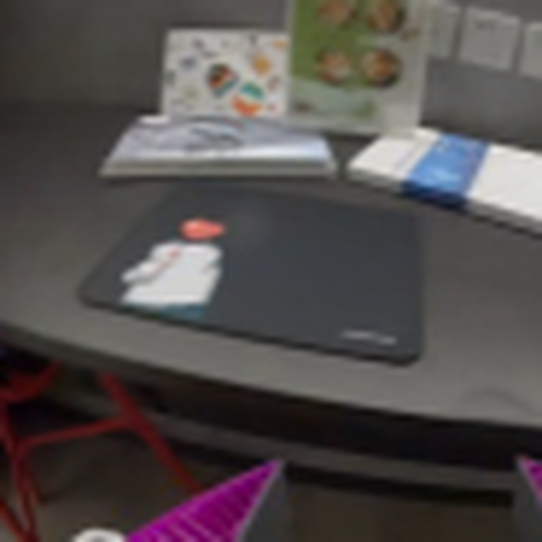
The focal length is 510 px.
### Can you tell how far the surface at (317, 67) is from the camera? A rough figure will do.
Its depth is about 0.57 m.

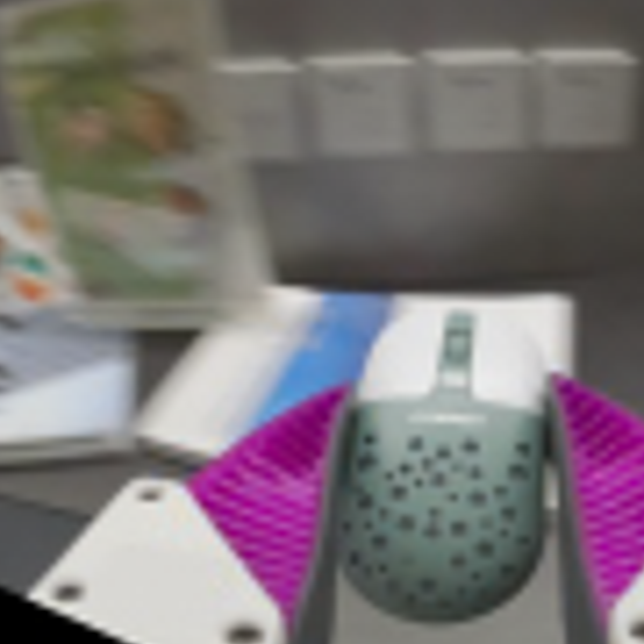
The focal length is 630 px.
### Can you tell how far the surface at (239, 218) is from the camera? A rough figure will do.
Its depth is about 0.56 m.

